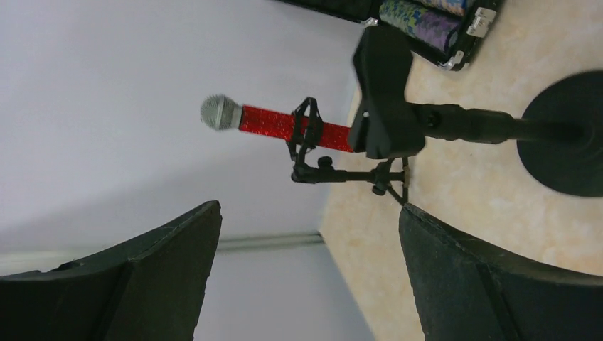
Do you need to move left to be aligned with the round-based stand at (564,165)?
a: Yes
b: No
b
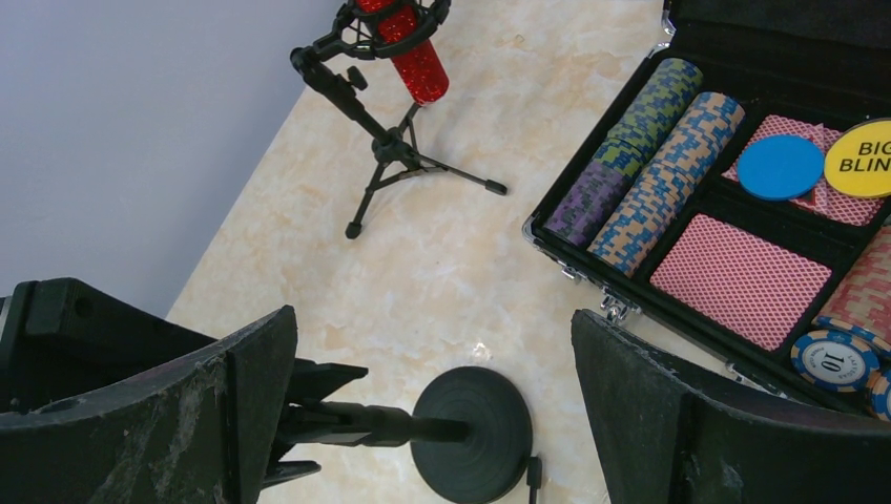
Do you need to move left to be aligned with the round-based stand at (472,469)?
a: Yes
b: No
b
